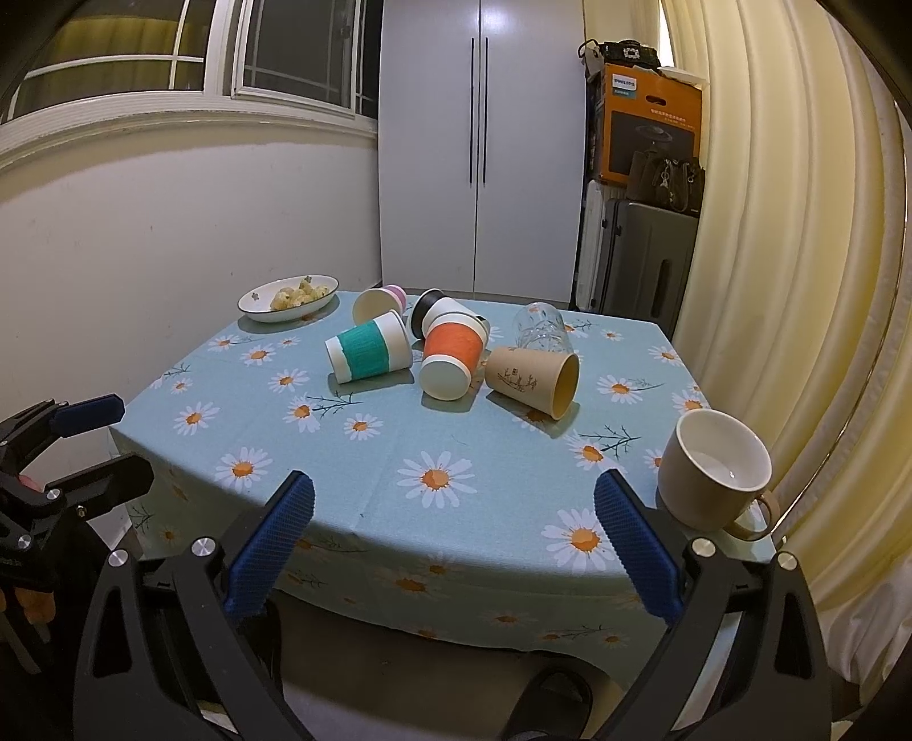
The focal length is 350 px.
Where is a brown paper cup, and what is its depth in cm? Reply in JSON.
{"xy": [540, 379], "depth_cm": 33.1}
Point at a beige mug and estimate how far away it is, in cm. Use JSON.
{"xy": [717, 467], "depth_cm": 24.1}
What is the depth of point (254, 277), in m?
0.926
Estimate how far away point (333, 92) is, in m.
1.062
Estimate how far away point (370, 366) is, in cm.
39.4
